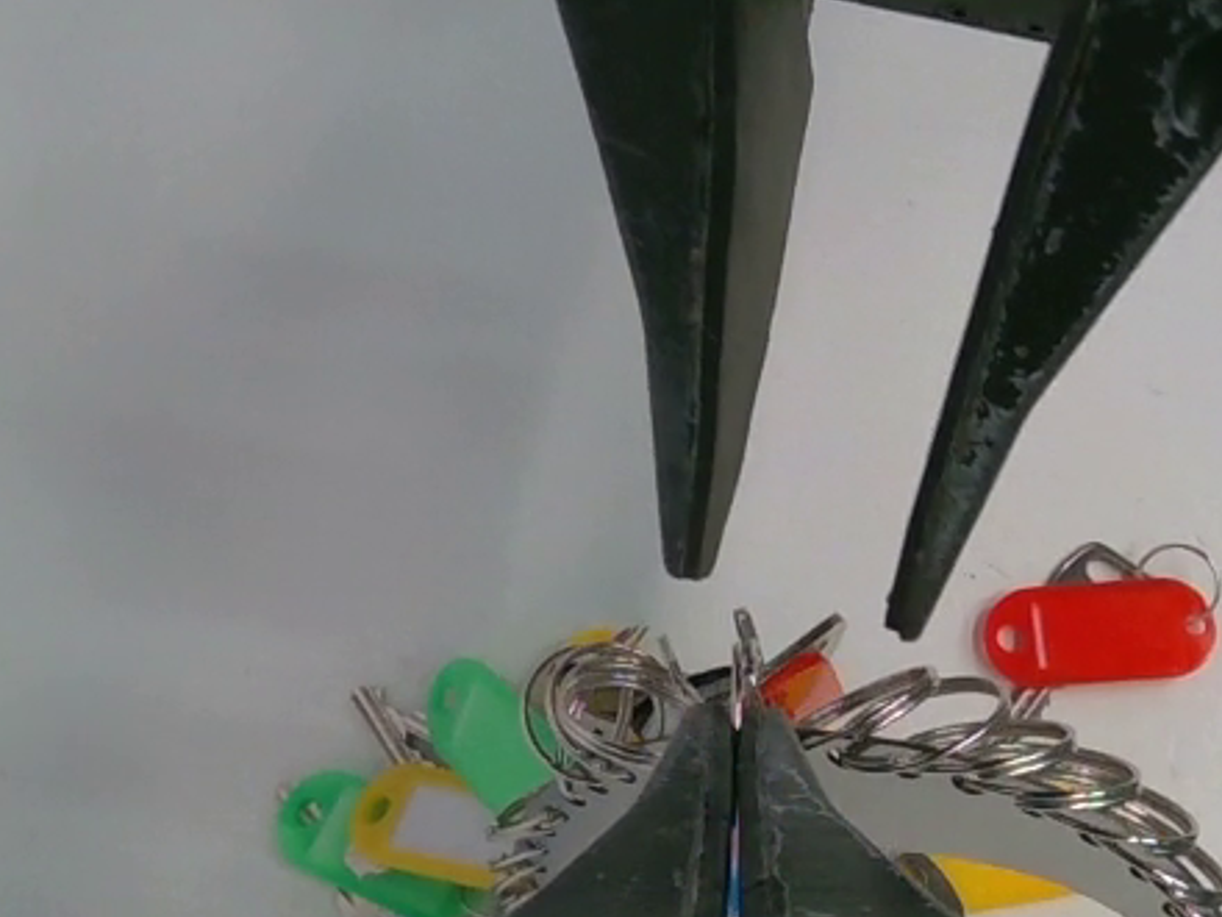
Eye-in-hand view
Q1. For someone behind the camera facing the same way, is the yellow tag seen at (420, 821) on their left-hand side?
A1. Yes.

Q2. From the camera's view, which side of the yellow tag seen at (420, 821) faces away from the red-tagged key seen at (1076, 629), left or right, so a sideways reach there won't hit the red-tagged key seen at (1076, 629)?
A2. Left.

